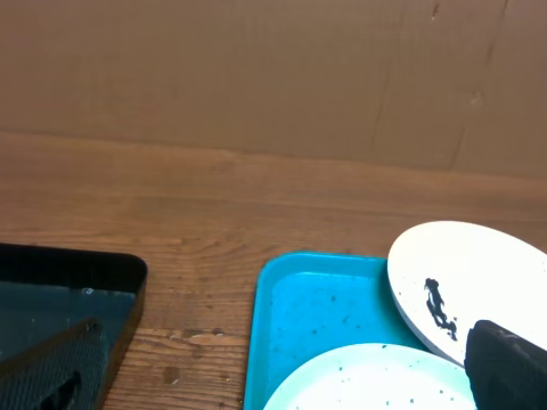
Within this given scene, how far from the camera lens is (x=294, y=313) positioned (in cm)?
31.6

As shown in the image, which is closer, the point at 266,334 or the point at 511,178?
the point at 266,334

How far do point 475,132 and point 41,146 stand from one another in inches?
27.08

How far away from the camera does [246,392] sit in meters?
0.240

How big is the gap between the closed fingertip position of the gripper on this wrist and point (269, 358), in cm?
19.8

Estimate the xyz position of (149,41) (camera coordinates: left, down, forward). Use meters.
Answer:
(0.177, -0.235, 0.536)

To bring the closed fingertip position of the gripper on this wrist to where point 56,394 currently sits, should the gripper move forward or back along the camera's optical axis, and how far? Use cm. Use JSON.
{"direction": "back", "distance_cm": 1.7}

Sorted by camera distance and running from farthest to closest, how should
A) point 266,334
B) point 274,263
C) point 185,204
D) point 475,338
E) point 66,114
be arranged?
point 66,114
point 185,204
point 274,263
point 266,334
point 475,338

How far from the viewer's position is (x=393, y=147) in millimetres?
614

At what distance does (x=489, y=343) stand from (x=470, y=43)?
1.883ft

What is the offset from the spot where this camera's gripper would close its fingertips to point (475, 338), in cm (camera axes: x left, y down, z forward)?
(-4.8, -0.1, -0.6)

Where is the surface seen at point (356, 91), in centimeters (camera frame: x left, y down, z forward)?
(-12.8, -17.5, 56.8)

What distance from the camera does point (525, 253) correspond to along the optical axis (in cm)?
36.6

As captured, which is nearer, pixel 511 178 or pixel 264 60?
pixel 264 60

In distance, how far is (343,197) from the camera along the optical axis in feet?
1.665

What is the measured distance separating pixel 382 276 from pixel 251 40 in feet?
1.243

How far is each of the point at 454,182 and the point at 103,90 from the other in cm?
56.5

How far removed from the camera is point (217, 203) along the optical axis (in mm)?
467

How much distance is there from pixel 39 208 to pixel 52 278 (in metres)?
0.149

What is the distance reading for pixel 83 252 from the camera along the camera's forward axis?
11.93 inches

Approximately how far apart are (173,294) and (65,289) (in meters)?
0.088

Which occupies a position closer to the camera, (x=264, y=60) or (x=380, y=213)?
(x=380, y=213)

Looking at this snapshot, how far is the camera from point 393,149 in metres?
0.616

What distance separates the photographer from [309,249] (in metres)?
0.399

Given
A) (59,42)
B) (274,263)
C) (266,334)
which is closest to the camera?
(266,334)

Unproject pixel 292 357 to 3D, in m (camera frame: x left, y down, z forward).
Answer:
(-0.015, 0.115, 0.279)

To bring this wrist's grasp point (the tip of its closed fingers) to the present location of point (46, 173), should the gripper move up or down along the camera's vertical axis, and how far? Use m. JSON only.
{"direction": "up", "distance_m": 0.075}
